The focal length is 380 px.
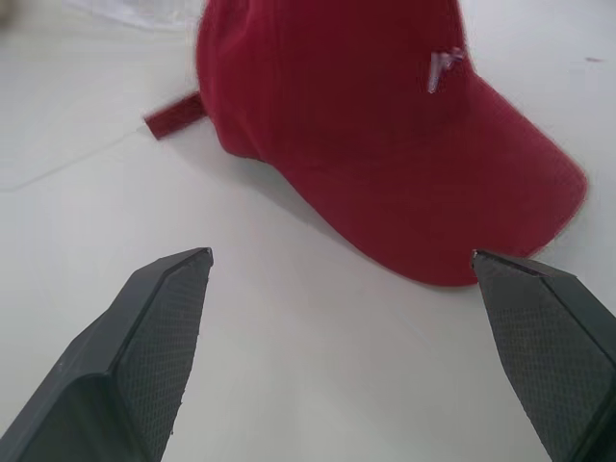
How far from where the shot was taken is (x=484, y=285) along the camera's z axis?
0.099m

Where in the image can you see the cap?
[386,126]

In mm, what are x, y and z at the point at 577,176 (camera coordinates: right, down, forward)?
(164, -34, 230)

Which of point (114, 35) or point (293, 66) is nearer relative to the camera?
point (293, 66)

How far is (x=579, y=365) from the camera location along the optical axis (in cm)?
6.3

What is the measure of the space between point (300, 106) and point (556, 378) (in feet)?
0.518

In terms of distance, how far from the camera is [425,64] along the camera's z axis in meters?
0.192

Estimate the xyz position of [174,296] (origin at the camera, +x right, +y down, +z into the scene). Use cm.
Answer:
(-2.7, 1.3, 7.6)

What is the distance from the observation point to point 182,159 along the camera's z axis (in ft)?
0.827

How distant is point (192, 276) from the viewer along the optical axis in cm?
8.8

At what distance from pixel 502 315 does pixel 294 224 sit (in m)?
0.146

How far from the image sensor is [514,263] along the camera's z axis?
85 millimetres

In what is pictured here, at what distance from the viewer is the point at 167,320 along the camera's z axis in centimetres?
7.3

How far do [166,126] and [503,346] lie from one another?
24.9 cm

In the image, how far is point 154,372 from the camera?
0.219ft

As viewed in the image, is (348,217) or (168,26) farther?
(168,26)

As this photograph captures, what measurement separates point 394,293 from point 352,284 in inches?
0.86

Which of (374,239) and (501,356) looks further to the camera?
(374,239)
